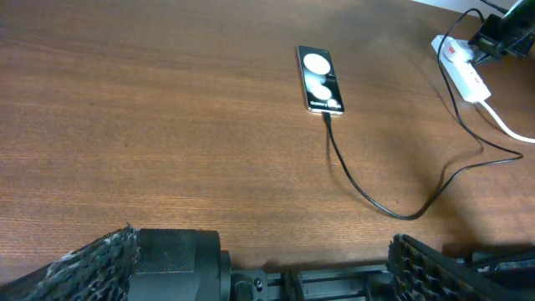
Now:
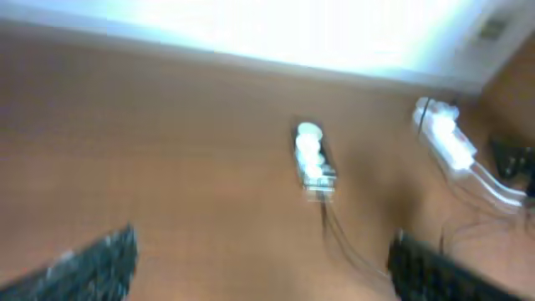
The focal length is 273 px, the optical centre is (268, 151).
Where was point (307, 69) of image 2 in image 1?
out of view
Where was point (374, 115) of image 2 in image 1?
[388, 39]
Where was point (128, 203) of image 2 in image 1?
[124, 116]
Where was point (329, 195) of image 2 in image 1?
[335, 117]
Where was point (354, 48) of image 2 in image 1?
out of view
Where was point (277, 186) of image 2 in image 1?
[282, 106]
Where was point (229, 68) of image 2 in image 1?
out of view
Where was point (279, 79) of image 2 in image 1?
out of view
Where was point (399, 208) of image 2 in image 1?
[406, 135]
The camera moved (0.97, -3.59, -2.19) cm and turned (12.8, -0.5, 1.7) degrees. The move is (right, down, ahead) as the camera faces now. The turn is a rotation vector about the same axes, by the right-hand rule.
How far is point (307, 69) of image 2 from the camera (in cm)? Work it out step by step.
Match in image 1: out of view, so can't triangulate
Depth by eye ≈ 83.8 cm
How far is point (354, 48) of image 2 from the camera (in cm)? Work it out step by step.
Match in image 1: out of view, so can't triangulate
Depth by eye ≈ 84.5 cm
